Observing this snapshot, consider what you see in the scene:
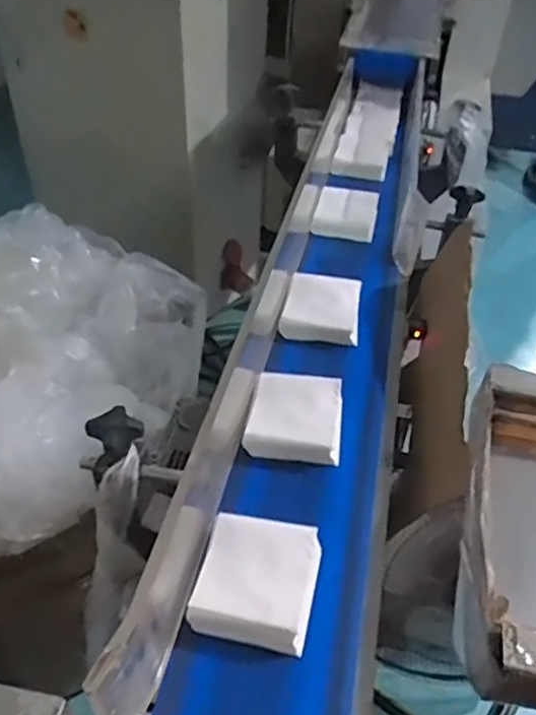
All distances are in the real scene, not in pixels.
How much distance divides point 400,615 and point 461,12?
186.9cm

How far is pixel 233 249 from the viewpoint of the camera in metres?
1.999

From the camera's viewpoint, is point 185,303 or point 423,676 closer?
point 185,303

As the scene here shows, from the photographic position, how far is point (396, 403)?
2.408 ft

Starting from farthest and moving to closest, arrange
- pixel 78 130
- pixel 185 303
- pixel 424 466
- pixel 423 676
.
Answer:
pixel 78 130, pixel 423 676, pixel 185 303, pixel 424 466

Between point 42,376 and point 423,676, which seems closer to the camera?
point 42,376

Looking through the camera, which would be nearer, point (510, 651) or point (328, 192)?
point (510, 651)

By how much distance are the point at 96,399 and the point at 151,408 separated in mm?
81

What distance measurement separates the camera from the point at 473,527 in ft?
1.627

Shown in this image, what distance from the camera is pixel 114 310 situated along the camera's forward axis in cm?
106.0

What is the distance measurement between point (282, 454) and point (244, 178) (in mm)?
1360

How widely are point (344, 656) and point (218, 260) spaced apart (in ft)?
5.238

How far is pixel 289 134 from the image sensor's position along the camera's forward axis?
1156 mm

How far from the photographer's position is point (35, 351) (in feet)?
3.142

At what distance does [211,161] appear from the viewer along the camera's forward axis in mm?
1817

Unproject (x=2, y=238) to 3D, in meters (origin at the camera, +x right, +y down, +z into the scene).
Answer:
(-0.417, -0.187, 1.036)

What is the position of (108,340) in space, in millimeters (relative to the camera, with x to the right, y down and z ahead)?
(-259, -27, 1060)

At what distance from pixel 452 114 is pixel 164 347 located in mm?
661

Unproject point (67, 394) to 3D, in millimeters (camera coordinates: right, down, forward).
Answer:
(-299, 56, 975)

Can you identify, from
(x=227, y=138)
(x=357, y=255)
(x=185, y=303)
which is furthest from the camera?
(x=227, y=138)

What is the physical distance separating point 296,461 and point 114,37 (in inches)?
55.12

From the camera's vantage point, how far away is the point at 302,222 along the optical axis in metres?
0.975

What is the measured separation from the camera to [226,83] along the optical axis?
1.686 meters
